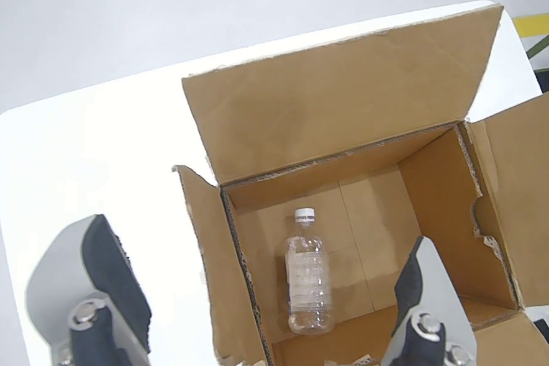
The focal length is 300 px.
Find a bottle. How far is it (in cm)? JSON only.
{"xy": [307, 257], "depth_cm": 43.1}
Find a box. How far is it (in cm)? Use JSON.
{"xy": [357, 130], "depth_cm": 32.5}
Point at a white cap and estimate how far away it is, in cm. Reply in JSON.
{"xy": [302, 214], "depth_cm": 44.7}
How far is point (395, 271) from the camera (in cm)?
48.7
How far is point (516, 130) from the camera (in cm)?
31.9
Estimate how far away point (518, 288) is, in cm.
33.2
